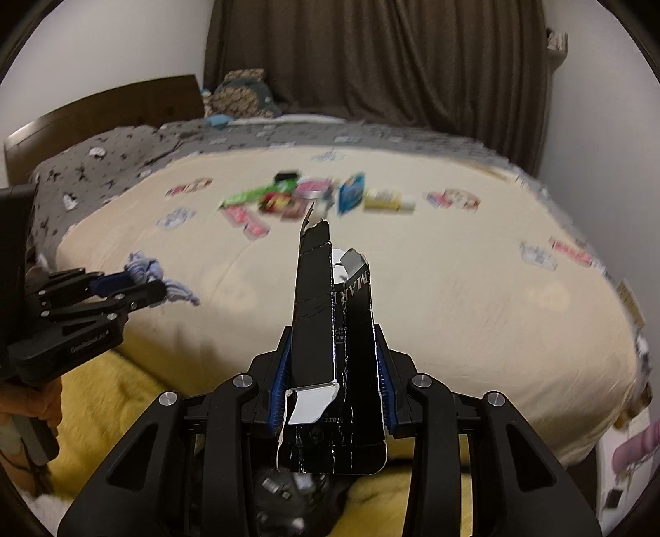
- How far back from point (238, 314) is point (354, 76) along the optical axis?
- approx. 1.046m
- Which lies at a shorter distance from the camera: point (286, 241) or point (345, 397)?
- point (345, 397)
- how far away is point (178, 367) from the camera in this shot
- approx. 0.249m
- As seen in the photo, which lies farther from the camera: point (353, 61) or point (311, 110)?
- point (311, 110)
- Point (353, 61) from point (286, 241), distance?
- approx. 1.609m
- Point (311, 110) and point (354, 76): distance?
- approx. 0.398m
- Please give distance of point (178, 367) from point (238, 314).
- approx. 0.117m
